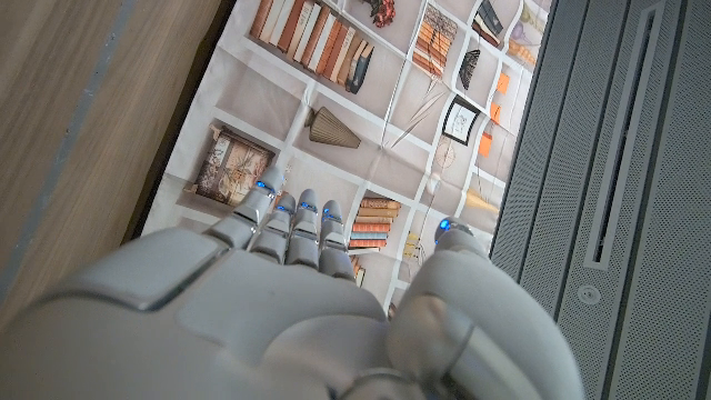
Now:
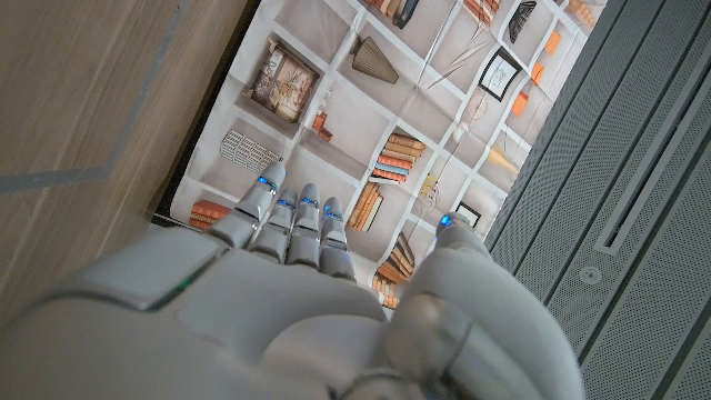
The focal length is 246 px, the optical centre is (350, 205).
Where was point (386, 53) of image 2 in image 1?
[343, 120]
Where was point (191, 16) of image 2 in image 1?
[95, 132]
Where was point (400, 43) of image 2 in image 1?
[356, 108]
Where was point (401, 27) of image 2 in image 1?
[355, 92]
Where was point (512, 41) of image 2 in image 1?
[466, 88]
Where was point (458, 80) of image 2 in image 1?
[421, 133]
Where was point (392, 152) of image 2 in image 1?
[367, 218]
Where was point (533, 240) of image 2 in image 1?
[523, 264]
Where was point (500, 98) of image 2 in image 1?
[465, 142]
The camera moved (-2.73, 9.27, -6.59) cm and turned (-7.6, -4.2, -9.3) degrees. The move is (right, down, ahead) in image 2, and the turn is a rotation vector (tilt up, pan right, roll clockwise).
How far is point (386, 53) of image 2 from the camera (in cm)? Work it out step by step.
Same point in image 1: (343, 120)
Lens distortion: small, but non-square pixels can throw off triangulation
Depth: about 61.1 cm
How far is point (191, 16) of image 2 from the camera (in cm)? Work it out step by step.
Same point in image 1: (95, 132)
Lens distortion: small, but non-square pixels can throw off triangulation
Depth: about 36.4 cm
